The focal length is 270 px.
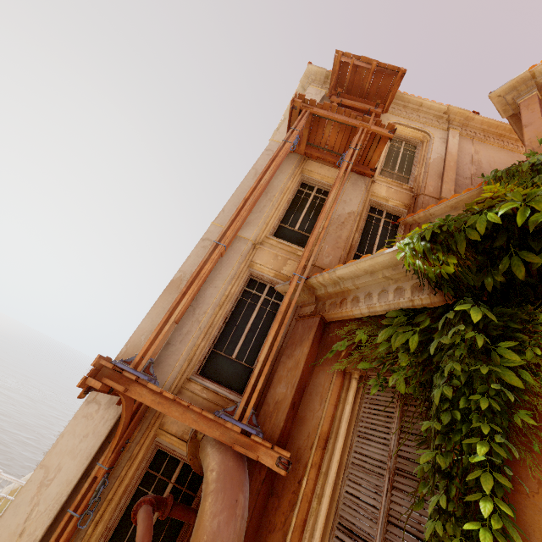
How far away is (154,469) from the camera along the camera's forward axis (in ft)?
15.5

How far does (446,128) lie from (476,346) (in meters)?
10.6

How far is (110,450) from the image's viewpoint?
4.13 metres

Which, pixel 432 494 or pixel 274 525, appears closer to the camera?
pixel 432 494

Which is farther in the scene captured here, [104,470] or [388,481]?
[104,470]

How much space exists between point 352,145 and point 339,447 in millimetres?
6319

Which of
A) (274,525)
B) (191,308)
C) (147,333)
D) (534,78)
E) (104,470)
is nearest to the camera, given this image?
(274,525)

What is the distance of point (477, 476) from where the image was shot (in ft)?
6.15

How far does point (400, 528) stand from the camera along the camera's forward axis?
8.00ft

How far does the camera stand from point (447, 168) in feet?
28.7

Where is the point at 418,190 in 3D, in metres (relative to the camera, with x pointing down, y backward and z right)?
(-2.47, -8.37, 4.56)

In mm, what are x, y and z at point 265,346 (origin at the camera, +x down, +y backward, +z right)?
(1108, -3963, -80)

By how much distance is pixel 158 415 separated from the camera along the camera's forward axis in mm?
4879

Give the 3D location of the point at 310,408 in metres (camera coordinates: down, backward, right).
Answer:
(1.93, -3.79, 0.55)

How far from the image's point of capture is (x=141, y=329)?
5.35 m

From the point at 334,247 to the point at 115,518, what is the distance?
21.6 ft

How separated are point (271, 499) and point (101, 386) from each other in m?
2.56

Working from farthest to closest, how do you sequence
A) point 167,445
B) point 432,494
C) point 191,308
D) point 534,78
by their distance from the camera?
point 534,78 → point 191,308 → point 167,445 → point 432,494

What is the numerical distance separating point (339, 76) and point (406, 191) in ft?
18.5

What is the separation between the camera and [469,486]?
76.4 inches

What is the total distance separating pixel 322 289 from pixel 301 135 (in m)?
5.16

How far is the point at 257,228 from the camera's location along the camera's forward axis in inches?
276
